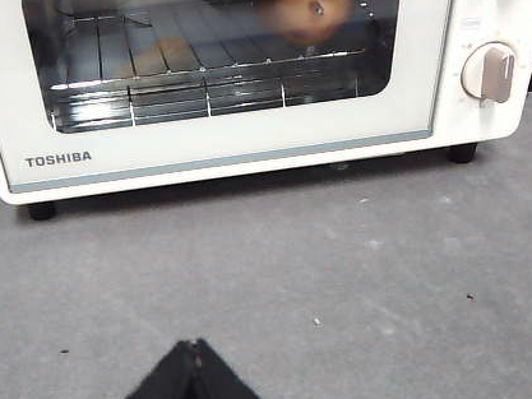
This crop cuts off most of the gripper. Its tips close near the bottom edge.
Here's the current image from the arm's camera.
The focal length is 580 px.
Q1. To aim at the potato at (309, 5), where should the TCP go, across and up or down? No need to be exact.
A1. Relative to where the gripper currently aims, the potato at (309, 5) lies 70 millimetres right and 82 millimetres up.

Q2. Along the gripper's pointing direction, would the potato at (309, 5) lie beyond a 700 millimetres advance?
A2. no

